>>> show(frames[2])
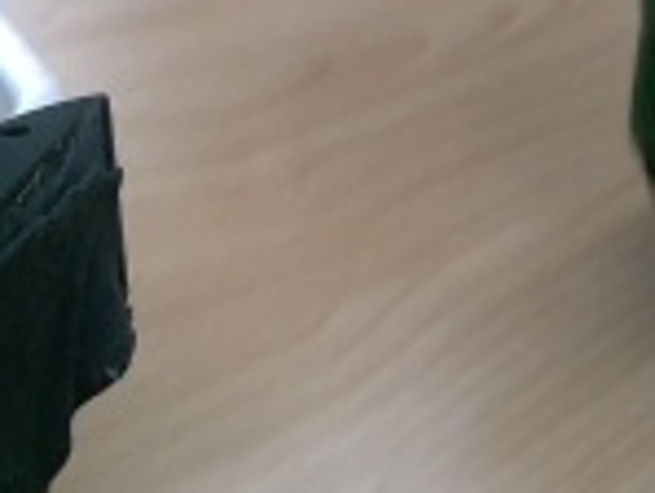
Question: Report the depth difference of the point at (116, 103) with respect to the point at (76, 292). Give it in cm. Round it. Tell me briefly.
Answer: Roughly 21 cm farther from the camera.

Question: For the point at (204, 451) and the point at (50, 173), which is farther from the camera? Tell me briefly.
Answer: The point at (204, 451), I'd say.

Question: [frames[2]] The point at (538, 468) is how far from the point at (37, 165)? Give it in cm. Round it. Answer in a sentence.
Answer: The distance is about 18 cm.

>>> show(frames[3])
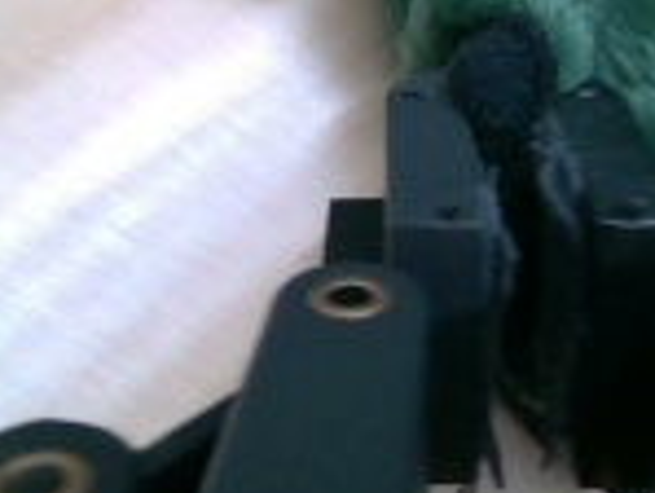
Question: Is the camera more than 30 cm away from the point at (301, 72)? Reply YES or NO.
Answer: NO

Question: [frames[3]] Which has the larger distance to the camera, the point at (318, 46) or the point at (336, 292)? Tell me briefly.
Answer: The point at (318, 46).

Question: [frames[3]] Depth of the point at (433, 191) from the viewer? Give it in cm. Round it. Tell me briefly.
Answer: 8 cm.

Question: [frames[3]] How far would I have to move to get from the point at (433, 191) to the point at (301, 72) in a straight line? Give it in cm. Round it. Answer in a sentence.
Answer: I'd say 5 cm.

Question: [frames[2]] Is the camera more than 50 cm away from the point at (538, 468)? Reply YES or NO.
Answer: NO

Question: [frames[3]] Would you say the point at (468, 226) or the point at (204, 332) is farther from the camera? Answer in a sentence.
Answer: My answer is the point at (204, 332).

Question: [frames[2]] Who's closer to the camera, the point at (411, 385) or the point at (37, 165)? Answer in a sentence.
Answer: That would be the point at (37, 165).

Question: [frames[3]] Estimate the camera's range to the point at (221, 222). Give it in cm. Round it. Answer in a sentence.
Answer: I'd say 11 cm.

